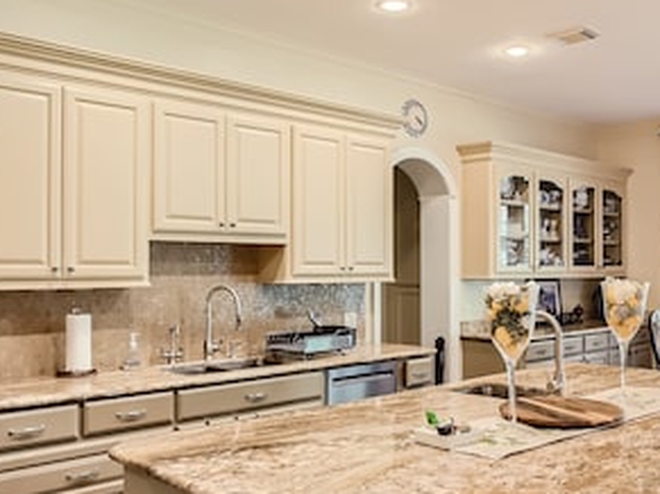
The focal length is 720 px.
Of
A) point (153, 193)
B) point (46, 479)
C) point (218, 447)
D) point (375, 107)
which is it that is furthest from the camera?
point (375, 107)

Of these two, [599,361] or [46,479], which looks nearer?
[46,479]

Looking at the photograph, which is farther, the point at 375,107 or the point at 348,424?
the point at 375,107

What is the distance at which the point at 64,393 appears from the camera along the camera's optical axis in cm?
324

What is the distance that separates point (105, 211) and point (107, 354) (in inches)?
32.3

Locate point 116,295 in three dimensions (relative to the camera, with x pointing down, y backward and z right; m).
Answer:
(0.27, -4.04, -1.15)

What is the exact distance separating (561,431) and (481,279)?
395 centimetres

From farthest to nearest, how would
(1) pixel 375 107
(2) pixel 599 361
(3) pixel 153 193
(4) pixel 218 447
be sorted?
1. (2) pixel 599 361
2. (1) pixel 375 107
3. (3) pixel 153 193
4. (4) pixel 218 447

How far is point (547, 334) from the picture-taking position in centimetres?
620

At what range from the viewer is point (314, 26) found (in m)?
4.40

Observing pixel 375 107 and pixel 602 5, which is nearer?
pixel 602 5

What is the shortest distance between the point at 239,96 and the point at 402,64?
1545 millimetres

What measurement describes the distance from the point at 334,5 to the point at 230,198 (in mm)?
1222

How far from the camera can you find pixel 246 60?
4583mm

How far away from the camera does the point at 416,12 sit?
4129 millimetres

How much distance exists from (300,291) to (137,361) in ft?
4.12

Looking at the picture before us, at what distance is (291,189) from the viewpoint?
4452mm

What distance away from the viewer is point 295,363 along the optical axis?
4.17 metres

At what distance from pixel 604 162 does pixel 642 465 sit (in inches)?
245

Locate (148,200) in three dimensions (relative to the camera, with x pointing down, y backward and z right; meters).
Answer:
(-0.24, -3.84, -0.93)

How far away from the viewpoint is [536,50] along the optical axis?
4.84 meters

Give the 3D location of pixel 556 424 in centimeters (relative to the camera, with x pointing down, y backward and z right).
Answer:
(55, -216, 70)

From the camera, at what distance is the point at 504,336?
86.0 inches
